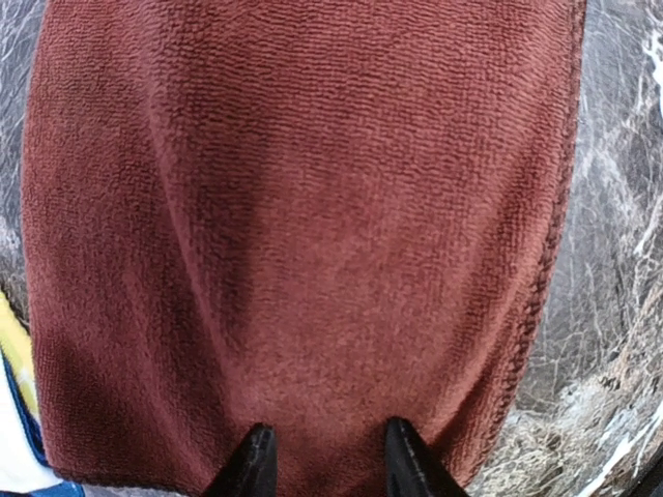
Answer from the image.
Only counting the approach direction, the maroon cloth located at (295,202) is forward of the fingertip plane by 0.4 in.
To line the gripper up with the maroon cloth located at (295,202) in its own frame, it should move 0.3 in left and 2.6 in up.
